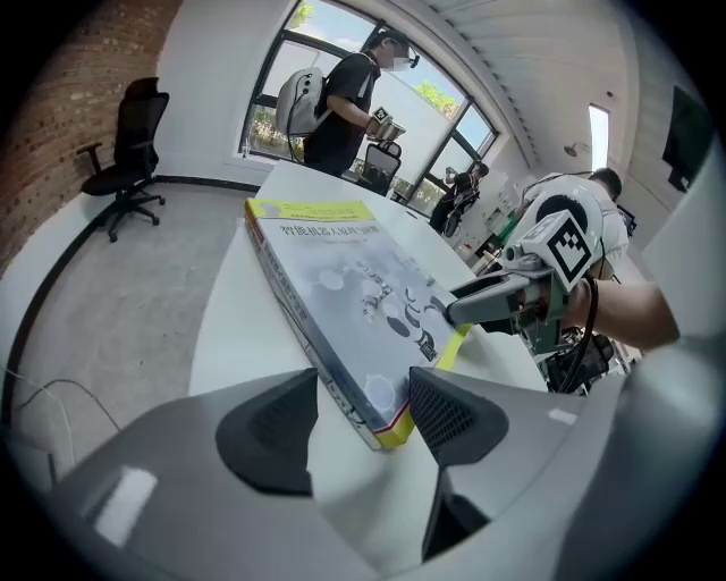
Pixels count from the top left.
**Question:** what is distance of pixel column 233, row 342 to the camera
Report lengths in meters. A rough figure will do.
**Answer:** 0.09 m

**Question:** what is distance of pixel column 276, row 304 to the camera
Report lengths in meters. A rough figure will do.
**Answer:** 0.13 m

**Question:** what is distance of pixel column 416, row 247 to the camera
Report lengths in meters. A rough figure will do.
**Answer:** 0.36 m

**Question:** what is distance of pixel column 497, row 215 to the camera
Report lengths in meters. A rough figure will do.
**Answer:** 2.46 m

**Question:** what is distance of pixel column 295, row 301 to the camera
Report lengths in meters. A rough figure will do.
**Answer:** 0.12 m

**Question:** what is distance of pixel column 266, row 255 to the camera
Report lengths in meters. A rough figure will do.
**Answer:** 0.14 m

